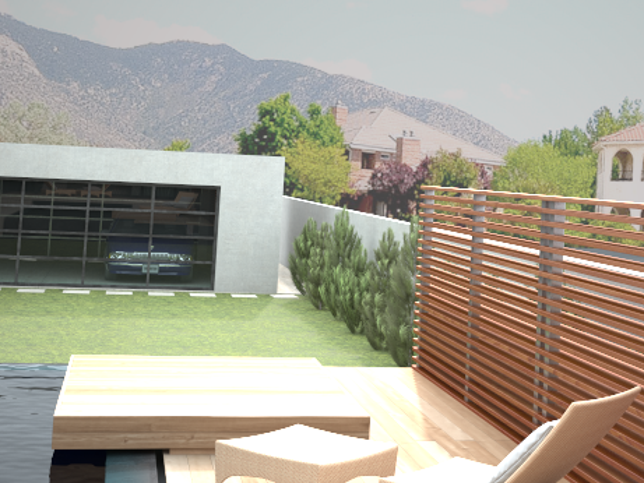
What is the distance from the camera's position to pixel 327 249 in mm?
21327

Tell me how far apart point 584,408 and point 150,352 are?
11477mm

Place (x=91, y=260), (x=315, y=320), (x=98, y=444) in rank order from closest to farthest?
(x=98, y=444), (x=315, y=320), (x=91, y=260)

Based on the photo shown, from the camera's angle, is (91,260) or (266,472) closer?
(266,472)

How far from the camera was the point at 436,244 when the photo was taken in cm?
1128

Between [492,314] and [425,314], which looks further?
[425,314]

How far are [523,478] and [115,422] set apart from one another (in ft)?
10.1

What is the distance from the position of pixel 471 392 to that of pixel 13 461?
3.79 meters

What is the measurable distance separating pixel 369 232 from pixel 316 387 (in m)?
12.4

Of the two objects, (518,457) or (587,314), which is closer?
(518,457)

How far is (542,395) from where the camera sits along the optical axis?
8.54 m

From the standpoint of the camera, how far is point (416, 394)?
1067 cm

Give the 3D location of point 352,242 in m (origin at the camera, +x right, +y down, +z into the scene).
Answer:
(0.54, 0.00, 21.51)

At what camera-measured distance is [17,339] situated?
57.5ft

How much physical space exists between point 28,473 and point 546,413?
10.7 ft

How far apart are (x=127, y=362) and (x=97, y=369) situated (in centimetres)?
42

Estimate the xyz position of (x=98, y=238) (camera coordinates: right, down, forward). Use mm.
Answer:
(-4408, -110, 25259)

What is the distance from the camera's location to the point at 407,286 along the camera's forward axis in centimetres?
1569

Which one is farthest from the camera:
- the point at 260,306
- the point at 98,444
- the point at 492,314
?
the point at 260,306

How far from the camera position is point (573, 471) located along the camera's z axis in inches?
314

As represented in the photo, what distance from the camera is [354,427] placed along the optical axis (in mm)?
8355

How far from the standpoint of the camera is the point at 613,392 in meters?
7.29

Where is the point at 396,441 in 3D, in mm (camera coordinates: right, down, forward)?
(522, 1367, 8785)
